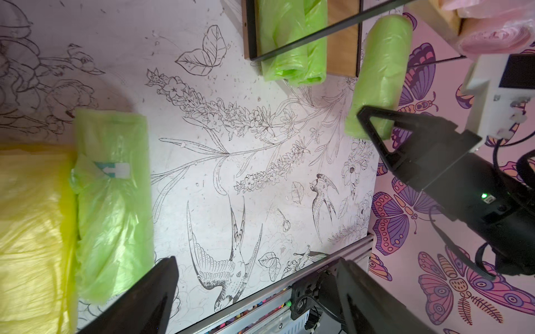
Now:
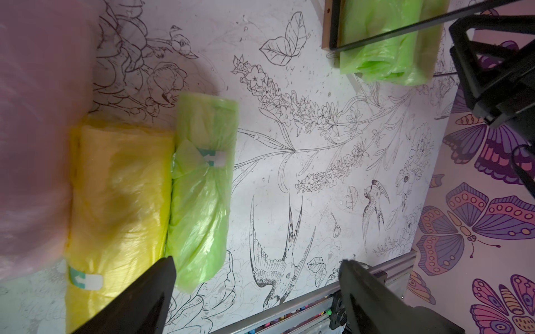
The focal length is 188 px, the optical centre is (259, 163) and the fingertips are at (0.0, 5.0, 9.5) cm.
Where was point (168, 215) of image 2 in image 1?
[74, 230]
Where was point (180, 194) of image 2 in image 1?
[83, 208]
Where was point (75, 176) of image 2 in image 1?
out of view
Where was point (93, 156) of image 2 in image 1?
out of view
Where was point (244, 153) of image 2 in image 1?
[172, 161]
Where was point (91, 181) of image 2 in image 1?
out of view
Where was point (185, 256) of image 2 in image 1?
[93, 269]
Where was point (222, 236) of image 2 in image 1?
[139, 244]
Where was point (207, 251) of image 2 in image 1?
[119, 260]
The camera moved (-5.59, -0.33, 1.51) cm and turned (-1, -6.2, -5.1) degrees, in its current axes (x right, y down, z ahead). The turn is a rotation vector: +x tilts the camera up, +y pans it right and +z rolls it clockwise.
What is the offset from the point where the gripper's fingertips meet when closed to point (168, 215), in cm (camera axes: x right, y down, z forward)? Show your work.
Match in image 1: (74, 230)
Lens distortion: small
With the camera's turn undone = (74, 230) rotated by (1, 6.2, 5.1) degrees = (107, 206)
Disparity in x = 107 - 168 = -61 px
Pixels from centre = 107 - 259 = -152 px
Depth = (focal length * move right - pixels from centre * move ahead) / disparity = (188 * (-5.59) - (-152) * 1.51) / (-61) = (-1050.92 - (-229.52)) / (-61) = -821.4 / (-61) = 13.5 cm
Right of the camera ≈ -6.4 cm
Down from the camera ≈ 3.4 cm
Offset = (right, down, depth) - fingertips = (-6.4, 3.4, 13.5) - (0.0, 5.0, 9.5) = (-6.4, -1.6, 4.0) cm
Would closing now pinch that exact spot? no
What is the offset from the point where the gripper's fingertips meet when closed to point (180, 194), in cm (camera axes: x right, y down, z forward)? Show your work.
Match in image 1: (83, 208)
Lens distortion: small
With the camera's turn undone = (83, 208) rotated by (1, 6.2, 5.1) degrees = (115, 187)
Disparity in x = 115 - 180 = -65 px
Pixels from centre = 115 - 259 = -144 px
Depth = (focal length * move right - pixels from centre * move ahead) / disparity = (188 * (-5.59) - (-144) * 1.51) / (-65) = (-1050.92 - (-217.44)) / (-65) = -833.48 / (-65) = 12.8 cm
Right of the camera = (x - centre x) * depth / focal length = (180 - 259) * 12.8 / 188 = -5.4 cm
Down from the camera = (y - centre y) * depth / focal length = (194 - 163) * 12.8 / 188 = 2.1 cm
Offset = (right, down, depth) - fingertips = (-5.4, 2.1, 12.8) - (0.0, 5.0, 9.5) = (-5.4, -2.9, 3.3) cm
Would closing now pinch that exact spot? no
